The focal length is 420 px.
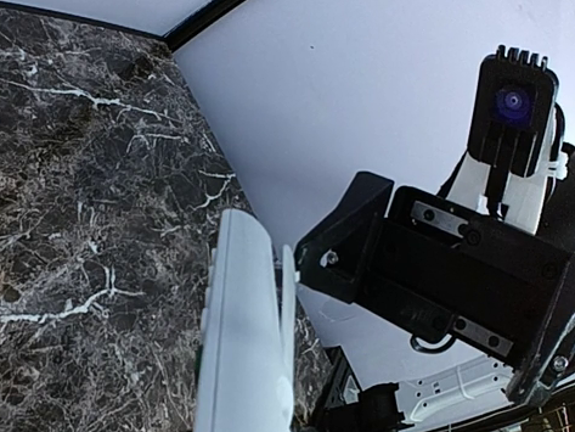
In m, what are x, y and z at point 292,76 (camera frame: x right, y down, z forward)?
(0.013, -0.265, 0.764)

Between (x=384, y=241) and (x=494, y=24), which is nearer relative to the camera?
(x=384, y=241)

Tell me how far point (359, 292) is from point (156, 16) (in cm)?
68.7

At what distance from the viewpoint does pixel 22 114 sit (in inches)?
14.34

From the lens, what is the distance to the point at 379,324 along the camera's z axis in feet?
2.687

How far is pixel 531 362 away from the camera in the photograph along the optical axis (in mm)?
104

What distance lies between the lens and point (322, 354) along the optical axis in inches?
29.81

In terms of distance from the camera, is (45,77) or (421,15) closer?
(45,77)

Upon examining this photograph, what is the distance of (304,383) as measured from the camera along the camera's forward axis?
650mm

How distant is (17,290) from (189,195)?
323 mm

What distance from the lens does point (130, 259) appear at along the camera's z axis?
0.431 meters

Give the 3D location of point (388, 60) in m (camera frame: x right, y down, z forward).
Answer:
(0.186, -0.279, 0.707)

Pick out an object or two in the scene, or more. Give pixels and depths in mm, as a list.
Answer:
- remote control [246,358]: 82 mm

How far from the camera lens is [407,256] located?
0.207m

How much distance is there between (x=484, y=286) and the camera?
0.186 metres

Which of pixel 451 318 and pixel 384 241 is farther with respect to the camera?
pixel 384 241

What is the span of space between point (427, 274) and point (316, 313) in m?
0.671

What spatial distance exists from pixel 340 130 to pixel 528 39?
39.6 centimetres
